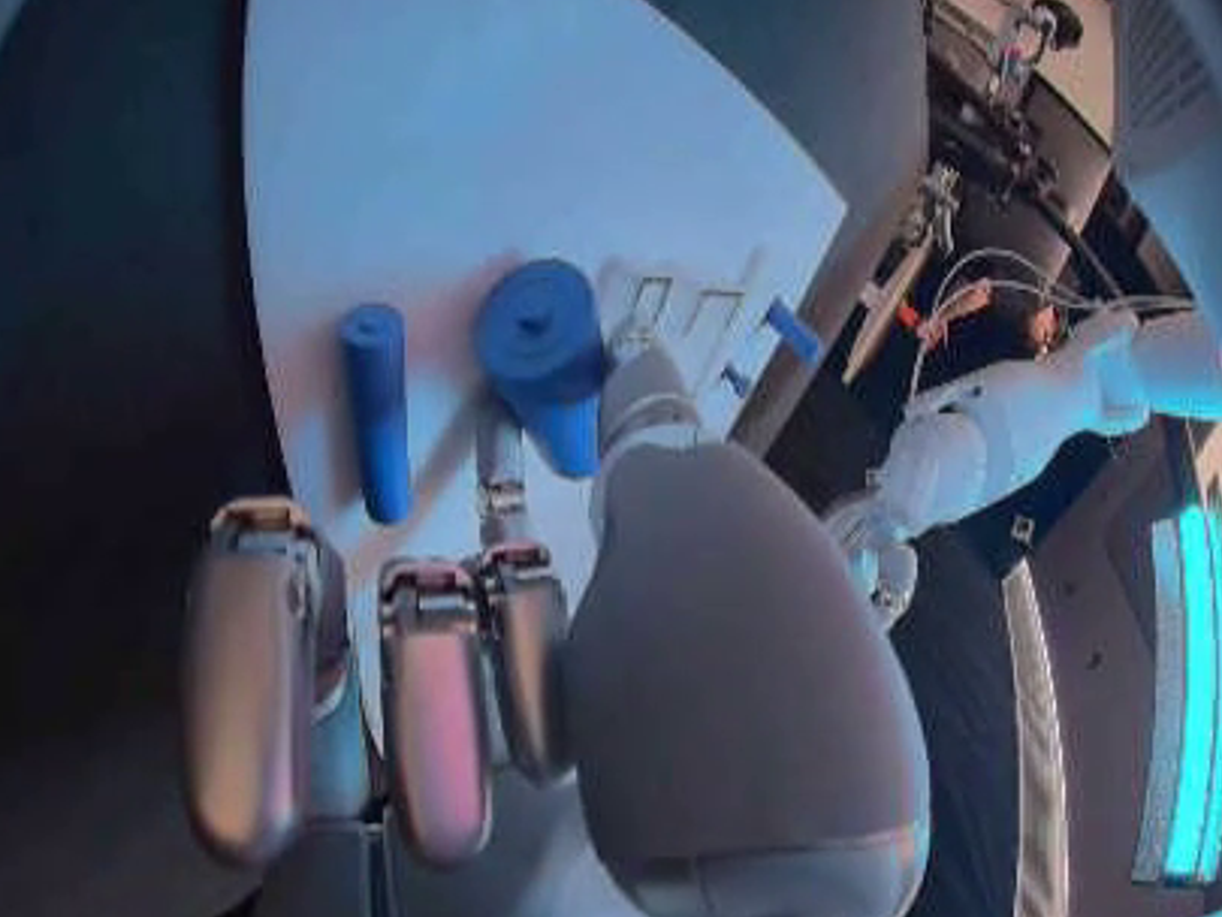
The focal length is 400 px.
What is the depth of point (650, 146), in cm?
11.0
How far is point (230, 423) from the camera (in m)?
0.073
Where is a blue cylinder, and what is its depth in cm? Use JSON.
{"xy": [372, 339], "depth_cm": 7.5}
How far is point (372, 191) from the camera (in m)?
0.068
